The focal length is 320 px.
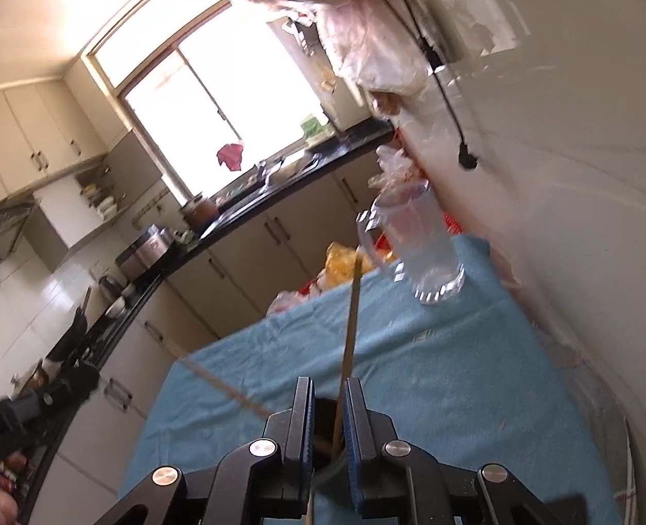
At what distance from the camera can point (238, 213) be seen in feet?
5.105

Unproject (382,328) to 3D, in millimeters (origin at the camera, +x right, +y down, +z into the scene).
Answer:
(83, 91, 430)

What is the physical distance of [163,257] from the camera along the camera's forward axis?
1.694 metres

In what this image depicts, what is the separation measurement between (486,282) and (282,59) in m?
1.865

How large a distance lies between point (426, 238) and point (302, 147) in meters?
1.683

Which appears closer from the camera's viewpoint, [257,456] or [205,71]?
[257,456]

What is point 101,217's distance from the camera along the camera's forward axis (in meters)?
1.655

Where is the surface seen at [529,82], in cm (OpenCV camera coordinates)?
(21.9, -20.5, 24.7)

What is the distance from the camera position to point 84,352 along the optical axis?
1.157 metres

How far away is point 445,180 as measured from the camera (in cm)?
89.0

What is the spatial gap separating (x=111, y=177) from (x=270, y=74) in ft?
4.322

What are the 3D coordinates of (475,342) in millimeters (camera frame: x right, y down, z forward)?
(175, 87, 323)

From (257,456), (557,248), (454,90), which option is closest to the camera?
(257,456)

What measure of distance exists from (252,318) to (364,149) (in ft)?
3.606

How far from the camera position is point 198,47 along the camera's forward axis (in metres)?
1.604

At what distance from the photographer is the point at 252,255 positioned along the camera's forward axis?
5.176 ft

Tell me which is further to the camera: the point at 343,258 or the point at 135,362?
the point at 135,362

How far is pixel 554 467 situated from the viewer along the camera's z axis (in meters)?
0.163

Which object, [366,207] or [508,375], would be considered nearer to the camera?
[508,375]

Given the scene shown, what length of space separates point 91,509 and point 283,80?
232.4cm

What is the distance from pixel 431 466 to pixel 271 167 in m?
1.720

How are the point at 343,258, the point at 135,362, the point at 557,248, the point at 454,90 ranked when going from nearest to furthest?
the point at 557,248, the point at 454,90, the point at 343,258, the point at 135,362

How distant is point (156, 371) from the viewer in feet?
4.218
